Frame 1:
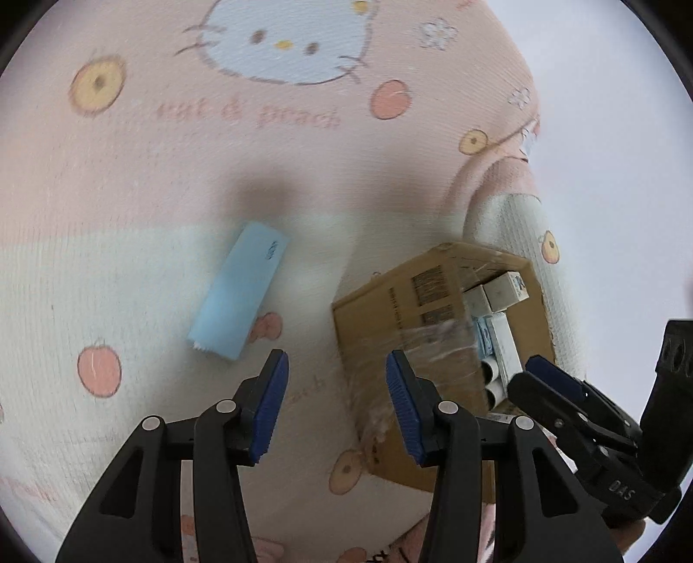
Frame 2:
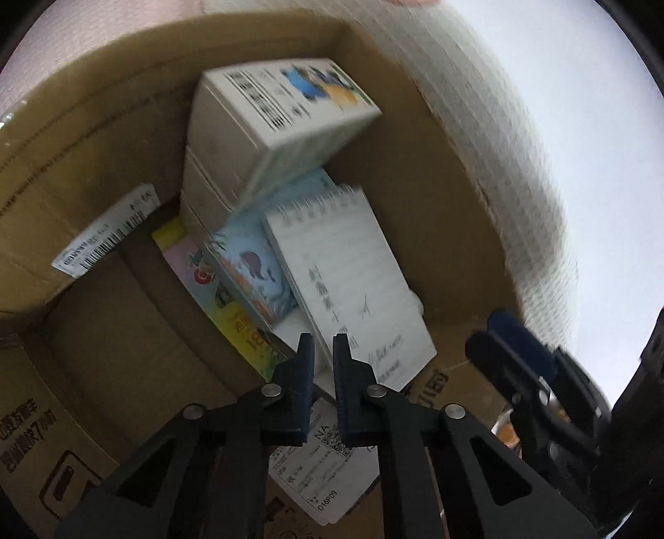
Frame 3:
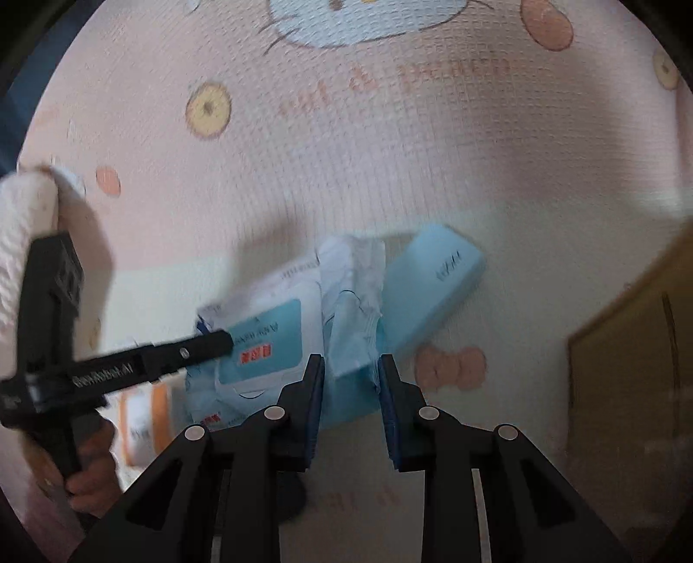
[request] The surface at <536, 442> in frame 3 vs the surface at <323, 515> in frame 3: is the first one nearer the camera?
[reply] Yes
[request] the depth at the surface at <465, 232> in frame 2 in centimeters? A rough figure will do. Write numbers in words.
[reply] Sixteen centimetres
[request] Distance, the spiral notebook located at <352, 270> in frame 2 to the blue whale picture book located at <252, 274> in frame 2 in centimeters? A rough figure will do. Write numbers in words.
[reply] Six centimetres
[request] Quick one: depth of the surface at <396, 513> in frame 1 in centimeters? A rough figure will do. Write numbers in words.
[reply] Thirty centimetres
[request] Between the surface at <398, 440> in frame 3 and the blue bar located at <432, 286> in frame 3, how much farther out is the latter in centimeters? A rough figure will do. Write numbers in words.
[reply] Ten centimetres
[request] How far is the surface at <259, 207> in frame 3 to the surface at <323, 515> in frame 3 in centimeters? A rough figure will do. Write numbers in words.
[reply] Twenty-five centimetres
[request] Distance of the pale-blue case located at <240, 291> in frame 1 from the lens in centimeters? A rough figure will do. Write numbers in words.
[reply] Twenty-seven centimetres
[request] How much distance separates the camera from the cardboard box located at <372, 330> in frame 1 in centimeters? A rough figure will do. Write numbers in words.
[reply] Twenty-nine centimetres
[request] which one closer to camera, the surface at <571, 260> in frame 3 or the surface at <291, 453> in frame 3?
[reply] The surface at <291, 453> in frame 3
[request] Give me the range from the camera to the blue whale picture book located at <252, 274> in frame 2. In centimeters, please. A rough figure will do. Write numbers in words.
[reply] Fourteen centimetres
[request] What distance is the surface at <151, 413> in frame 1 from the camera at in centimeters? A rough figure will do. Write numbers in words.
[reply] Twenty centimetres
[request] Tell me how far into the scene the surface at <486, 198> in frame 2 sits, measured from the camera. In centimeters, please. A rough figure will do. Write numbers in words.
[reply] Fourteen centimetres
